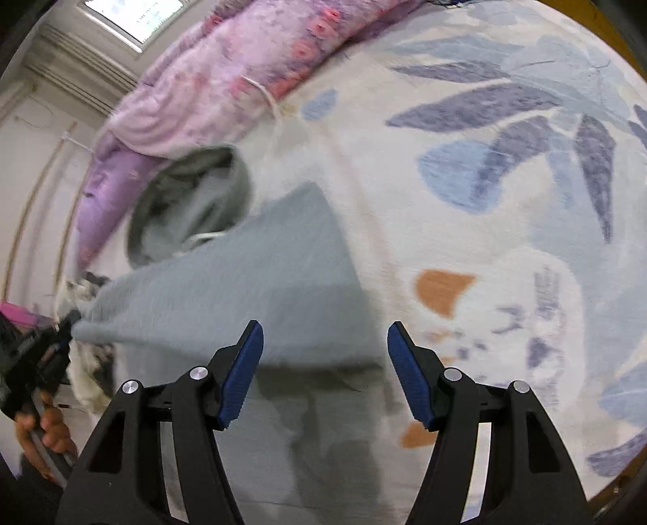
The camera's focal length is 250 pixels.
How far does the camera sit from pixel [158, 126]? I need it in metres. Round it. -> It's 0.43 metres away.
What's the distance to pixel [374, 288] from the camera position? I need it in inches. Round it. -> The camera is 9 inches from pixel [374, 288].
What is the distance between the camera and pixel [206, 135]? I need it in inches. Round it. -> Roughly 15 inches.
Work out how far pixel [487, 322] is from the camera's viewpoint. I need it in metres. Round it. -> Somewhere near 0.17 metres.
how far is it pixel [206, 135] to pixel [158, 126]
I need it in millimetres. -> 192 millimetres or so.
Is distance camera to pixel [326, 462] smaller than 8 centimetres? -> no
